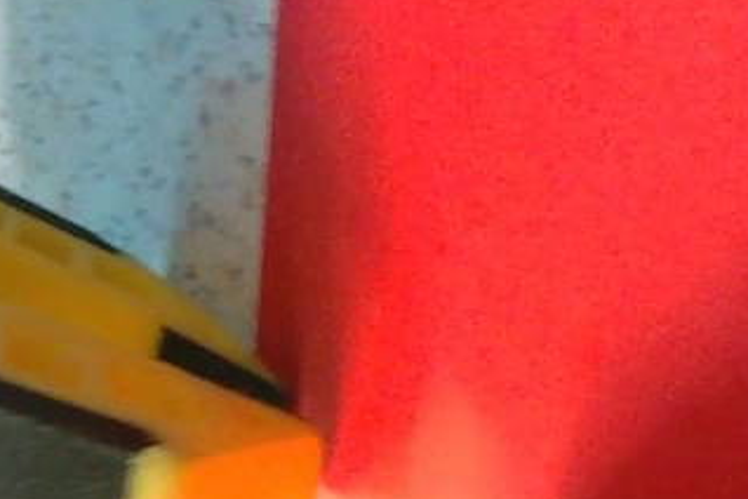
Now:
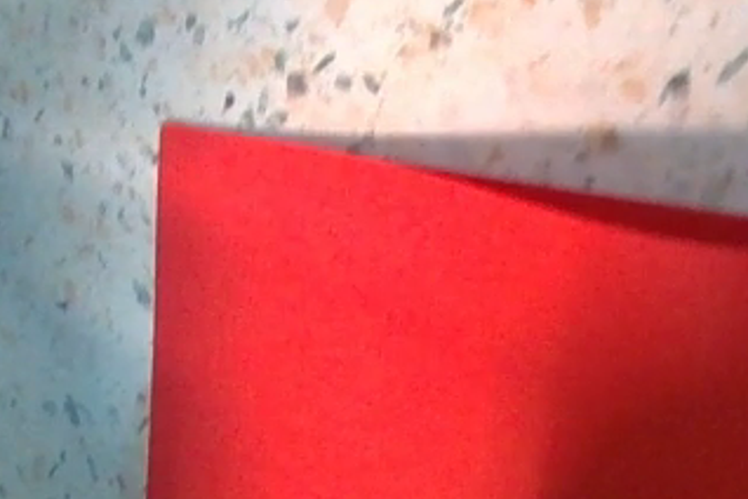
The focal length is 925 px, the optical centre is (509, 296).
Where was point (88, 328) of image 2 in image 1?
out of view
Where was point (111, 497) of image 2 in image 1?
[253, 51]
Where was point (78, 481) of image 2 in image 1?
[213, 45]
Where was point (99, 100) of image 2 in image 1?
out of view
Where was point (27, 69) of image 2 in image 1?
out of view
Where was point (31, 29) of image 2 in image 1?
out of view
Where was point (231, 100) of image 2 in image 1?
out of view
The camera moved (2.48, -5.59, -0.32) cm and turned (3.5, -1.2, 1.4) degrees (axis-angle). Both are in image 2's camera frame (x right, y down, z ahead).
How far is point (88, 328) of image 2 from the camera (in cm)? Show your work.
Same point in image 1: out of view, so can't triangulate
Depth ≈ 13.6 cm
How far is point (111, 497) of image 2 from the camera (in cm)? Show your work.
Same point in image 1: (253, 51)
Lens distortion: small
Corrected for the turn = (253, 51) rotated by (-3.5, 1.2, -1.4) degrees = (272, 118)
Disparity in y = 118 − 497 = -379 px
Pixels from centre = 118 − 296 = -178 px
Depth = (focal length × move down − pixels from centre × move ahead) ÷ disparity = (925 × (-5.59) − (-178) × (-0.32)) ÷ (-379) = (-5170.75 − 56.96) ÷ (-379) = -5227.71 ÷ (-379) = 13.8 cm
